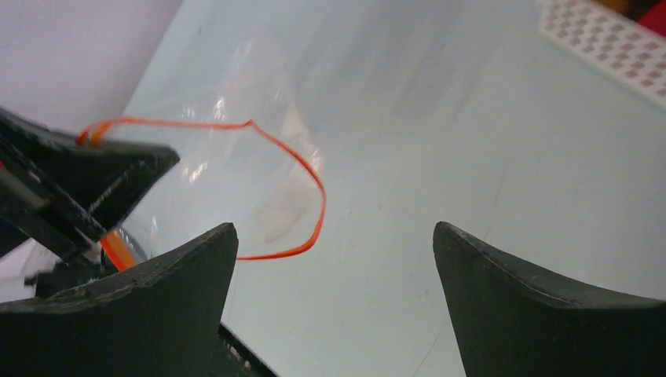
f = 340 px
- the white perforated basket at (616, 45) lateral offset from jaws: 0.273 m right.
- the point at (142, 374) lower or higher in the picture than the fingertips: Lower.
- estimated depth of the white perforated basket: 0.325 m.
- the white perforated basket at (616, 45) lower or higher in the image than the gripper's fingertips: Higher.
